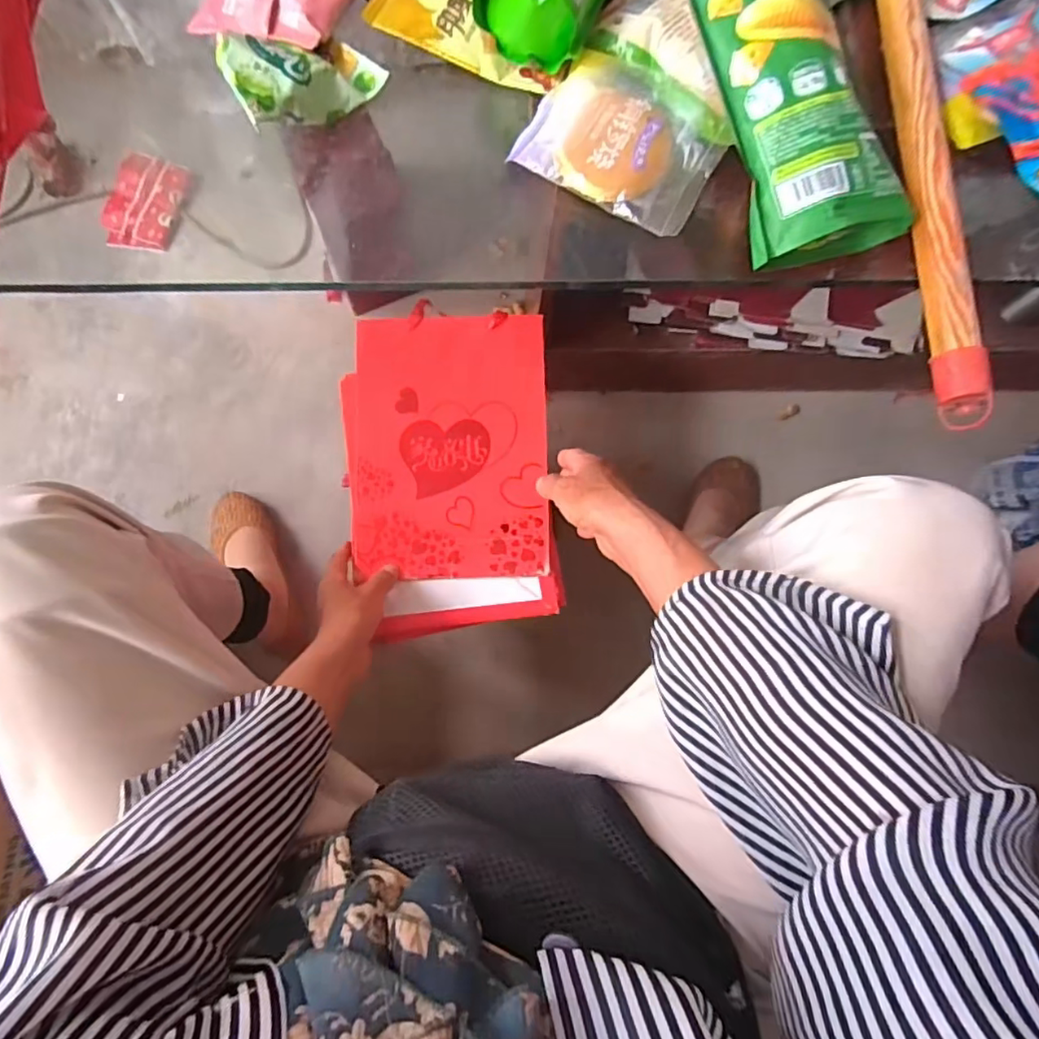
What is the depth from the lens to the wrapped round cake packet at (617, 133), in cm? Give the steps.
Edge pixels: (540, 100), (702, 192)
Physical size across the view ≈ 12.7 cm
Size in pixels = √((702 − 540)² + (192 − 100)²) = 186 px
Focal length ≈ 590 px
Depth = focal length × physical size ÷ size in pixels = 590 × 12.7 ÷ 186 = 40.3 cm
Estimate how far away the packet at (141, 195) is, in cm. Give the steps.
Edge pixels: (159, 158), (127, 248)
Physical size across the view ≈ 15.5 cm
Size in pixels = √((159 − 127)² + (248 − 158)²) = 96 px
Depth = focal length × physical size ÷ size in pixels = 590 × 15.5 ÷ 96 = 95.3 cm
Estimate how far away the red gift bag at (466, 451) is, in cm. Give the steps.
Edge pixels: (427, 301), (453, 629)
Physical size across the view ≈ 32.4 cm
Size in pixels = √((453 − 427)² + (629 − 301)²) = 329 px
Depth = focal length × physical size ÷ size in pixels = 590 × 32.4 ÷ 329 = 58.1 cm
